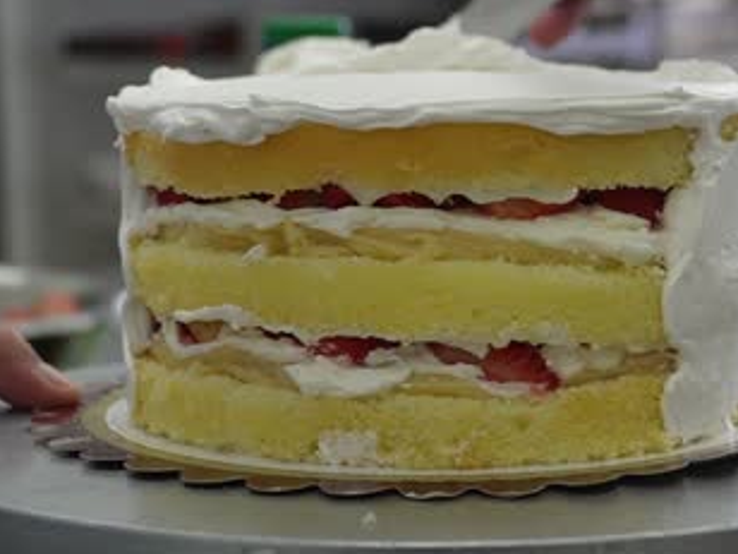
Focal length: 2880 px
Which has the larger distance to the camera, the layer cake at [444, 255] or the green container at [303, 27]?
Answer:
green container
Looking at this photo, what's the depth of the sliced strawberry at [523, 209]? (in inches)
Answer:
36.7
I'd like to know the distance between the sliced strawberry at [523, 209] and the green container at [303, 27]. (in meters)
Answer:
0.496
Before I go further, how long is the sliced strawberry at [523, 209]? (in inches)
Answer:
1.3
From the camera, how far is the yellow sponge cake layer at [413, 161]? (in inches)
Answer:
36.3
